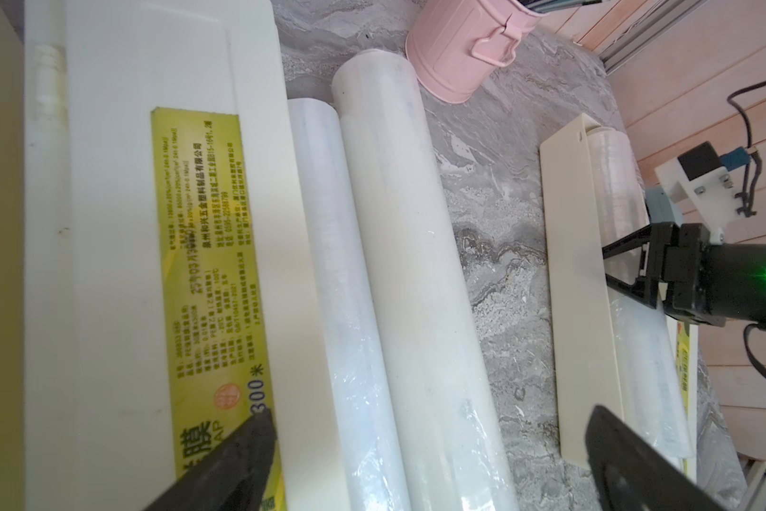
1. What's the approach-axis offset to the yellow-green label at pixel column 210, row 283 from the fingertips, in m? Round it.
Roughly 0.04 m.
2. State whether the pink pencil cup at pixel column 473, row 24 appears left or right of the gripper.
The answer is right.
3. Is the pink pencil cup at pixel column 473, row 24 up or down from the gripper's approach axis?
Move up.
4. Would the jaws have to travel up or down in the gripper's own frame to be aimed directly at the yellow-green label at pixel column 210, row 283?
Move up.
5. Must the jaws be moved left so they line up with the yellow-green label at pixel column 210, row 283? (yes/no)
Yes
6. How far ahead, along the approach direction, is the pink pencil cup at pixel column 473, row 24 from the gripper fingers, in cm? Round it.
Approx. 26 cm.
